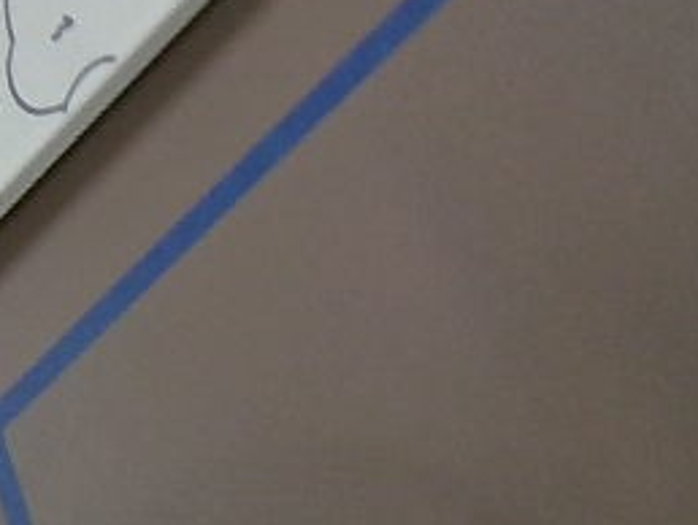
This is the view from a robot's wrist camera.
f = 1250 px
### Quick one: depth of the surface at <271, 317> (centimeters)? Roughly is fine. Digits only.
34

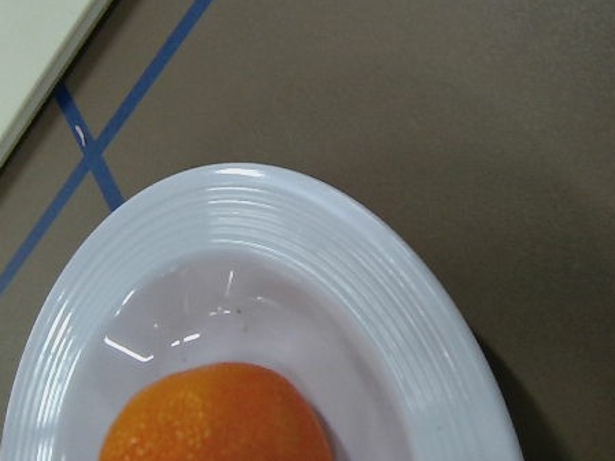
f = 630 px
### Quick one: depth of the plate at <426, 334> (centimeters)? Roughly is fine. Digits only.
15

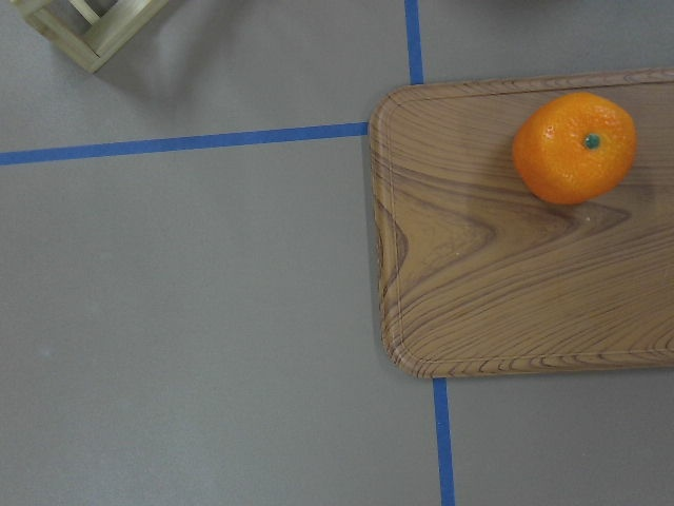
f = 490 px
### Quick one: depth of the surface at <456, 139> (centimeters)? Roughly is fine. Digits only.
36

